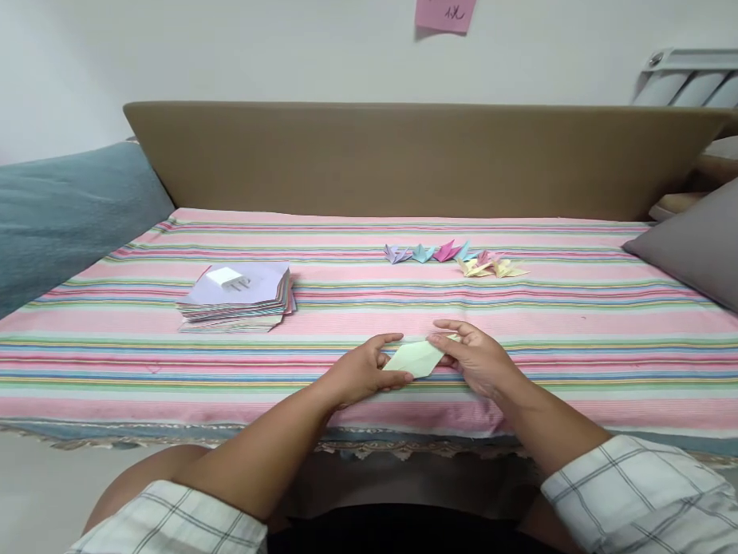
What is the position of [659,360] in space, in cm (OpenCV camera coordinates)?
(41.5, 15.9, 33.9)

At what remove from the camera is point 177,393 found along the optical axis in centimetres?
34.6

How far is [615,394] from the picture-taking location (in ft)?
1.01

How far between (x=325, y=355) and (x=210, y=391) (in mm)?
155

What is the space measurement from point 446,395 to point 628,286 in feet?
1.63

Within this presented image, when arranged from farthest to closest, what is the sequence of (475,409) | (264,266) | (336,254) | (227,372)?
(336,254) > (264,266) > (227,372) > (475,409)

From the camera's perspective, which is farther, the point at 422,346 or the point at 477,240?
the point at 477,240

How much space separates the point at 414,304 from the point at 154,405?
1.336 ft

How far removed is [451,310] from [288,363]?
27.9 cm

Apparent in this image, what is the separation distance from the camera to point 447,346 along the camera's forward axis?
29.4 centimetres

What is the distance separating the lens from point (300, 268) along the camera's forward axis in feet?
1.81

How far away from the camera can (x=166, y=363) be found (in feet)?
1.24

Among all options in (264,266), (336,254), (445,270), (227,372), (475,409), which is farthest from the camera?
(336,254)

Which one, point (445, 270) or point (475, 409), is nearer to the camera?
point (475, 409)

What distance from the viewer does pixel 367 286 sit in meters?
0.50

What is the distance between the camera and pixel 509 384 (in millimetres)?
250

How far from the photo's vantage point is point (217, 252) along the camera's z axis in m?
0.63

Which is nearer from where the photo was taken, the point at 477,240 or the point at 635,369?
the point at 635,369

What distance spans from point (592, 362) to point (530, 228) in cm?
53.5

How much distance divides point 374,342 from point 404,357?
46 mm

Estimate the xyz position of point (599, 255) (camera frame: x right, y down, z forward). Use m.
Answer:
(0.559, -0.070, 0.588)

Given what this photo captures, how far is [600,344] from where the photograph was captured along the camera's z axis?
0.36 meters

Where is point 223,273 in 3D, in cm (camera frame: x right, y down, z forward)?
(-23.3, -0.7, 42.4)
